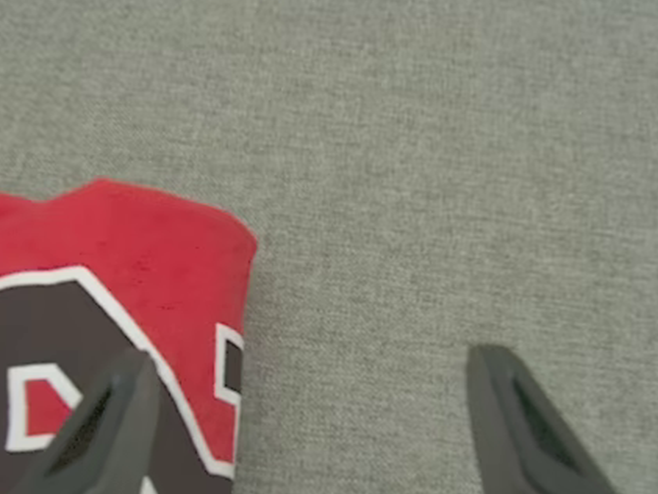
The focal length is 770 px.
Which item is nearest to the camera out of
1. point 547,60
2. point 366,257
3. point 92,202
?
point 92,202

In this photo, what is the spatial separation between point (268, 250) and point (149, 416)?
8.9 centimetres

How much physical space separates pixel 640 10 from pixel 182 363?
7.17 inches

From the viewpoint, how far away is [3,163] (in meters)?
0.191

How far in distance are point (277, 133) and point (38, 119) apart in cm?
6.2

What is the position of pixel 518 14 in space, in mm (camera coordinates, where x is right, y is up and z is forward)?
(54, 67, 233)

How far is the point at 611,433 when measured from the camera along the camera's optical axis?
16.6cm

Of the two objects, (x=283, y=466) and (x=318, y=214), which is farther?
(x=318, y=214)

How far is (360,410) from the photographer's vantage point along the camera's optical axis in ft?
0.539

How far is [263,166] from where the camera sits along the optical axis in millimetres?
196

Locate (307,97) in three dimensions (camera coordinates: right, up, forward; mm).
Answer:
(-6, 39, 209)

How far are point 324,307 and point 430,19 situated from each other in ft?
0.328

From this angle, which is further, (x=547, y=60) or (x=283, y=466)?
(x=547, y=60)

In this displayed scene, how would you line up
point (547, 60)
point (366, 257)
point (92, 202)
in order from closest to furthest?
point (92, 202), point (366, 257), point (547, 60)

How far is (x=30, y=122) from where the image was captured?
19.9 centimetres

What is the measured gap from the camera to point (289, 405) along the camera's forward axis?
163 mm

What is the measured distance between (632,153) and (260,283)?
0.340 ft

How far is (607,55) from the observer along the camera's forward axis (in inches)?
8.93

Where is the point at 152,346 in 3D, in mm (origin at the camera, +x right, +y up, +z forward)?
(-30, -17, 130)

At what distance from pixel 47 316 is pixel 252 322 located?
54mm

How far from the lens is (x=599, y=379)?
17.3 cm

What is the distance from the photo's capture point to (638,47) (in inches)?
9.04
